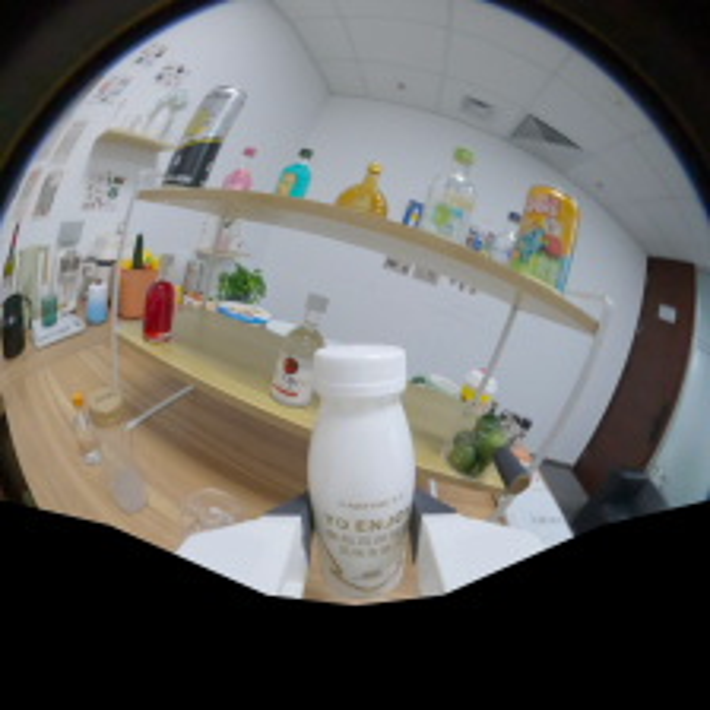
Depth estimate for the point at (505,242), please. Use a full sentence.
The image puts the point at (505,242) at a depth of 26.3 cm.
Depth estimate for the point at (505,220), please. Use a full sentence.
The image puts the point at (505,220) at a depth of 168.2 cm.
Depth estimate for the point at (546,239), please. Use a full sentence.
The image puts the point at (546,239) at a depth of 16.2 cm.
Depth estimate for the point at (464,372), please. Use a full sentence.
The image puts the point at (464,372) at a depth of 202.9 cm.
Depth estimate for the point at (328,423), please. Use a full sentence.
The image puts the point at (328,423) at a depth of 9.6 cm.
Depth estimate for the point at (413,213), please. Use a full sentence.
The image puts the point at (413,213) at a depth of 176.4 cm.
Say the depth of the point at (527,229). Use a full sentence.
Seen from the camera, the point at (527,229) lies at a depth of 17.4 cm.
